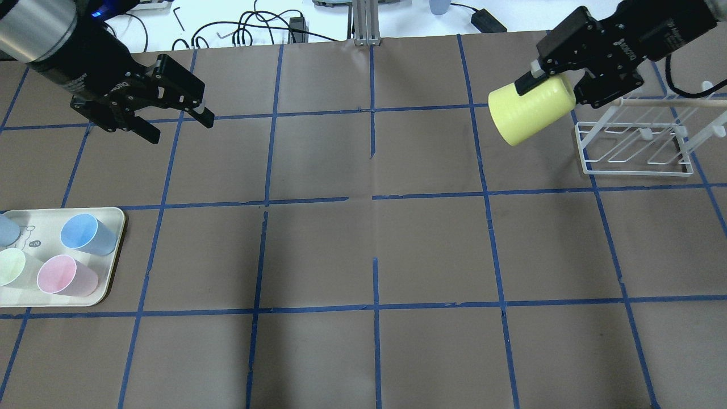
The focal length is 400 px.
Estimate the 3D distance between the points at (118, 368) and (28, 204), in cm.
47.2
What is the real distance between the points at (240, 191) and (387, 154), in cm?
34.8
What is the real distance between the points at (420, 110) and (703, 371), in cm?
75.9
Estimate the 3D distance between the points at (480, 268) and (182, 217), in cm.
65.7
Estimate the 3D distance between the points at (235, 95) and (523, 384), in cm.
92.8
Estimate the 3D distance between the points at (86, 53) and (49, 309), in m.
0.682
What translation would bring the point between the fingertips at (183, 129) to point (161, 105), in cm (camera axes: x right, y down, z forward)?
0.7, -1.4, -6.9
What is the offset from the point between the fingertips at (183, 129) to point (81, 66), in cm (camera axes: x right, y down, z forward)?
-3.2, -3.4, -14.2
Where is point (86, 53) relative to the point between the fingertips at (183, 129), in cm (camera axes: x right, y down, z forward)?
-2.6, -4.5, -14.4
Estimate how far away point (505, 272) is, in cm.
79.9
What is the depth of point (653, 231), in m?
0.822
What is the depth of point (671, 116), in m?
0.891
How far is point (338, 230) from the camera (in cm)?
85.9
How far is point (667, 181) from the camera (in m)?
0.866
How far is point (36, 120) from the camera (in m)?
1.032
